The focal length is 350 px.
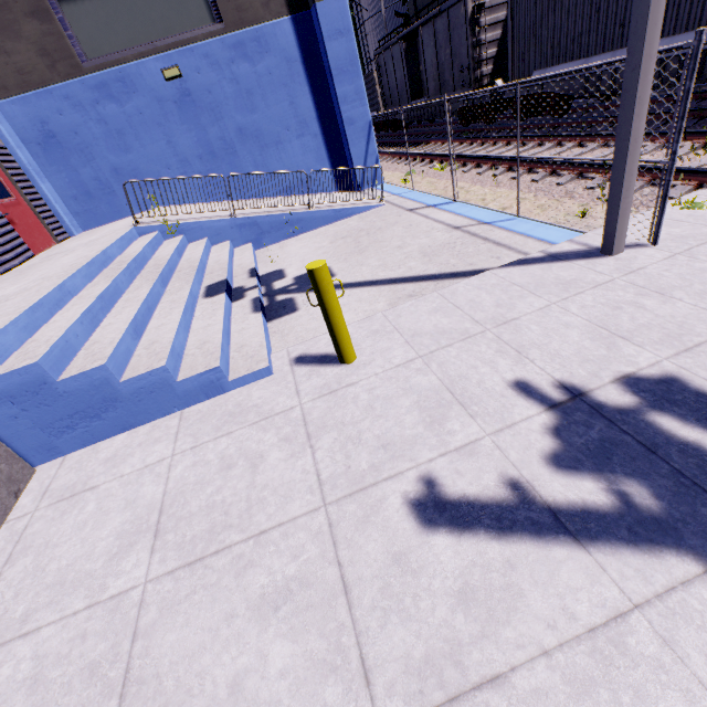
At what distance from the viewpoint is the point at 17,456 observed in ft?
12.5

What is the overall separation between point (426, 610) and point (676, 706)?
3.46 feet

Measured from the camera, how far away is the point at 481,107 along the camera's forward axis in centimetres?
1548

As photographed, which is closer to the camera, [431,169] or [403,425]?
[403,425]

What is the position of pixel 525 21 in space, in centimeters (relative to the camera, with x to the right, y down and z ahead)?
(588, -1136, 1209)

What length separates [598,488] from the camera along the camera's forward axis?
2240mm

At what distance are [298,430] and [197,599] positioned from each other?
147cm

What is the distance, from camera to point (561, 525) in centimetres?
213

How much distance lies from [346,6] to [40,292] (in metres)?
11.2

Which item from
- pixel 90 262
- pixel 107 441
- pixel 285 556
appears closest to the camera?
pixel 285 556

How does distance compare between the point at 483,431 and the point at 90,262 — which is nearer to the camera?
the point at 483,431

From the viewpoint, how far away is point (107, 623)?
93.2 inches

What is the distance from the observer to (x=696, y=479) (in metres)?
2.13

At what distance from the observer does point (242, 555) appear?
2.51m

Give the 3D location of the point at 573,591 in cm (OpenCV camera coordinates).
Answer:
(116, 125, 186)

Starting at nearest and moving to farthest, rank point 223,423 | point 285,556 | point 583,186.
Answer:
point 285,556 < point 223,423 < point 583,186

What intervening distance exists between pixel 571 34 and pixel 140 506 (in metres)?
15.9

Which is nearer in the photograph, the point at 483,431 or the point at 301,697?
the point at 301,697

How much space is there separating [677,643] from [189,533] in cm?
300

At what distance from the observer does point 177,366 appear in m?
4.17

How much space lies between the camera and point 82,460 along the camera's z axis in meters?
3.91

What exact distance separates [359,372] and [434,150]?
577 inches

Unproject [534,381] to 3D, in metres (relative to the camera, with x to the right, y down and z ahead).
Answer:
(1.59, 0.25, 3.11)
